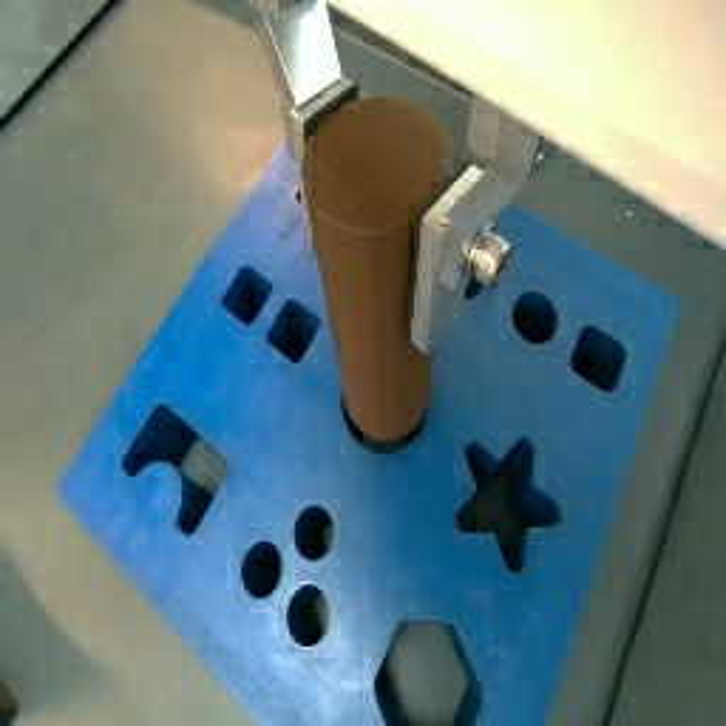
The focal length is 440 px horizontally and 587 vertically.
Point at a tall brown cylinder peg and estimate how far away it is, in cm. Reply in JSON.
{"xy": [372, 171], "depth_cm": 11.5}
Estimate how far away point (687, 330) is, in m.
0.265
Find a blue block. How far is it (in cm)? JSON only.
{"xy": [219, 372], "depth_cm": 23.0}
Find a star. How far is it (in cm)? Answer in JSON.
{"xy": [506, 503], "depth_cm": 23.7}
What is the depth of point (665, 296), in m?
0.221
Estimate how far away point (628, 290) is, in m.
0.223
